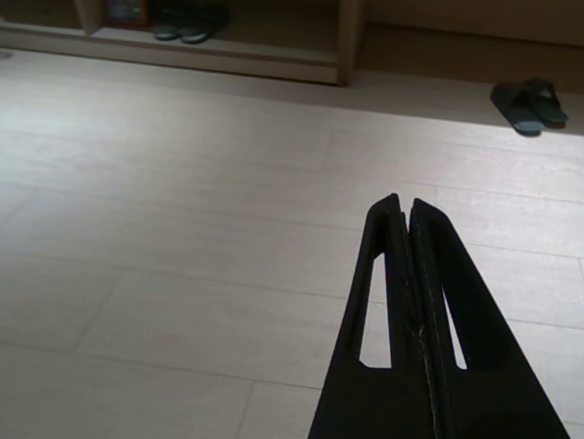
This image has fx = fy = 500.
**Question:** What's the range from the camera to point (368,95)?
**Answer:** That's 153.2 centimeters.

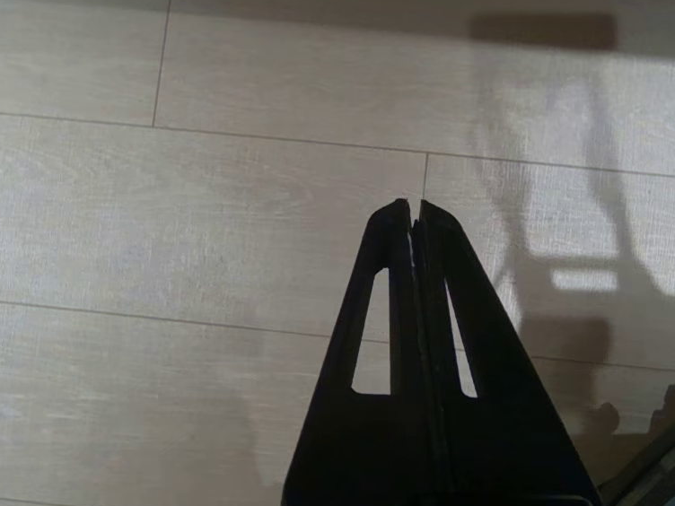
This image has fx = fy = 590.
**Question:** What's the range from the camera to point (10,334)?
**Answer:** That's 61.7 centimeters.

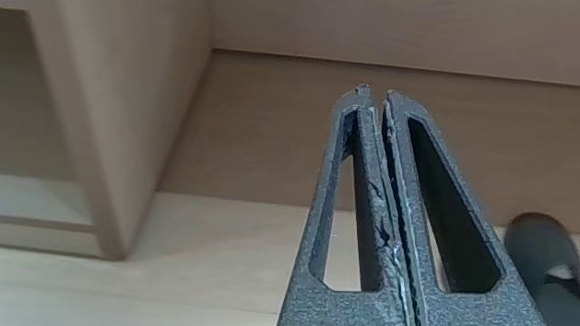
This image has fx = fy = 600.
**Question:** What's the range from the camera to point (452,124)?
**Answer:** That's 107.7 centimeters.

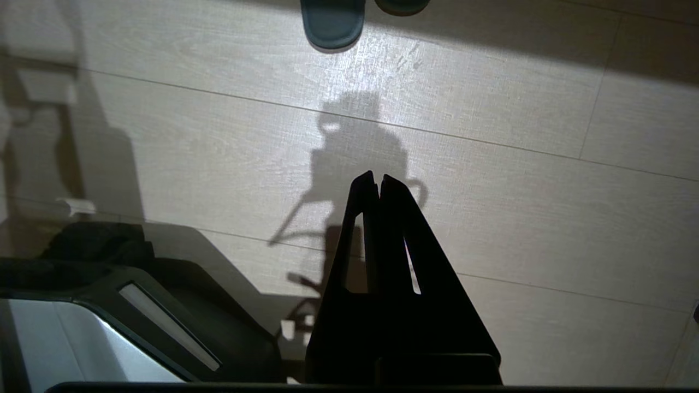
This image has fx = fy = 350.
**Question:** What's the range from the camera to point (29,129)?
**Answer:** That's 49.0 centimeters.

